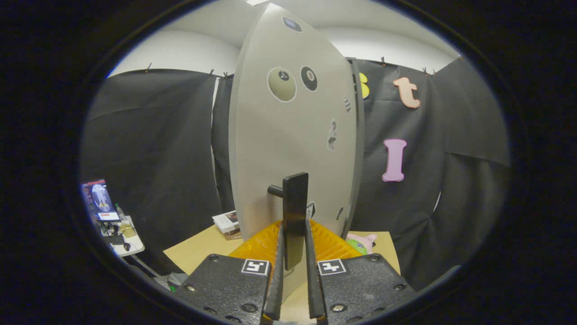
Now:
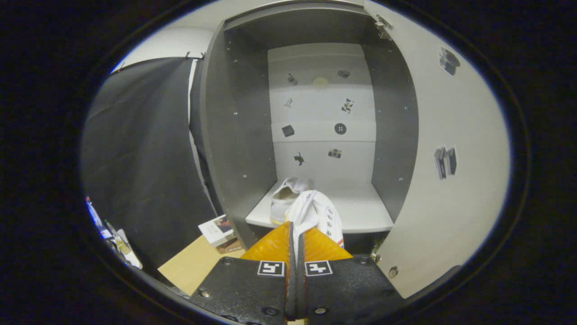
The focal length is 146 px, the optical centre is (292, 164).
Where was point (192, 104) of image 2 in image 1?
[214, 120]
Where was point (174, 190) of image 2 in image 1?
[191, 189]
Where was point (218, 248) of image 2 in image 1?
[225, 235]
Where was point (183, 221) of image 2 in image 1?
[194, 214]
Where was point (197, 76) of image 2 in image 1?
[220, 94]
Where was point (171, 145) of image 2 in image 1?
[195, 152]
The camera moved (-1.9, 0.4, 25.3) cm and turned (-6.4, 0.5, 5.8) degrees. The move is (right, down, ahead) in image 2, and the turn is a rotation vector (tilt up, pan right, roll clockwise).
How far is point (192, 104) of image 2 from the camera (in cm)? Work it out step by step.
In image 1: (214, 120)
Lens distortion: too large to triangulate
Depth by eye: about 73.7 cm
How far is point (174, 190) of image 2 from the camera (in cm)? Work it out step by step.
In image 1: (191, 189)
Lens distortion: too large to triangulate
Depth by eye: about 67.5 cm
